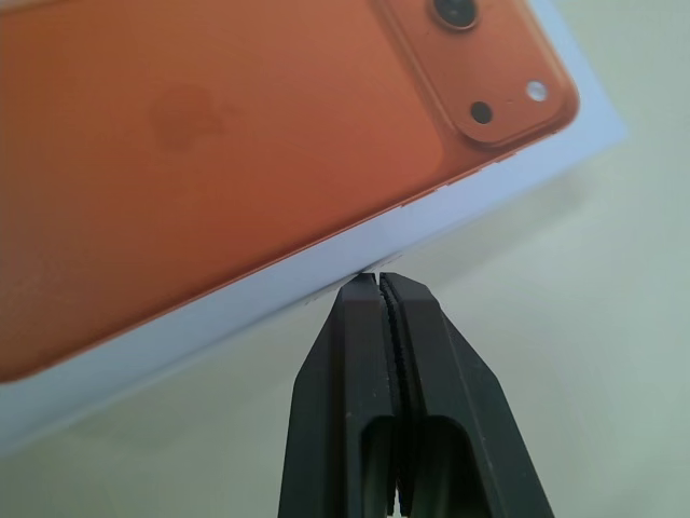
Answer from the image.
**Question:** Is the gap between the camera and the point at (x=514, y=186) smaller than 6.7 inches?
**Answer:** yes

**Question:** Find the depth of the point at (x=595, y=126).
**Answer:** The depth is 5 inches.

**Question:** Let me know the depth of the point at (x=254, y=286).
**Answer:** I'd estimate 3 inches.

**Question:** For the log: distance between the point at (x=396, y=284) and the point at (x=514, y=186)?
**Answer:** About 2 inches, straight-line.

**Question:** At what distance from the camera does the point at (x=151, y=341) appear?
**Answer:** Approximately 3 inches.

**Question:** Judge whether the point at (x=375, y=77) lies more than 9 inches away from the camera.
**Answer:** no

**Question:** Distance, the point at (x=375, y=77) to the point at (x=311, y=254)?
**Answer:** Approximately 2 inches.

